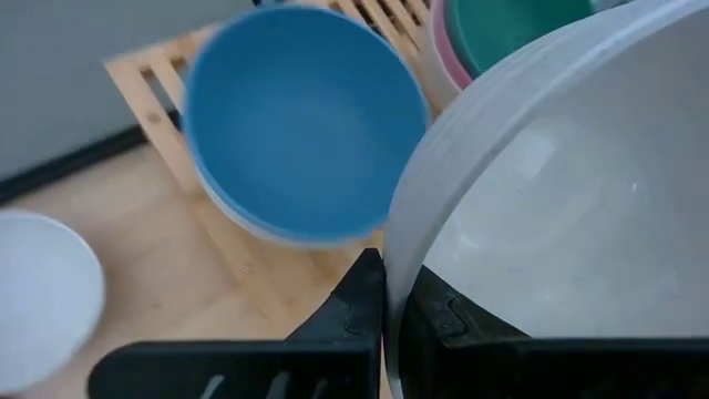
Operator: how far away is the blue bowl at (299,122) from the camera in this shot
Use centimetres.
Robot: Roughly 24.3 centimetres
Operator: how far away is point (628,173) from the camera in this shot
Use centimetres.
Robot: Roughly 13.2 centimetres
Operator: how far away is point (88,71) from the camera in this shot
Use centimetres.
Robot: Roughly 42.4 centimetres
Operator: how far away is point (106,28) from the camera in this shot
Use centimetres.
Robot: Roughly 44.1 centimetres
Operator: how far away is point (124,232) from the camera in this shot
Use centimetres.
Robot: Roughly 40.6 centimetres
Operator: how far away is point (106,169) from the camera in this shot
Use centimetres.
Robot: Roughly 41.2 centimetres
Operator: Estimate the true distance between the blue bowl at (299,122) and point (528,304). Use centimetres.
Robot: Roughly 17.5 centimetres
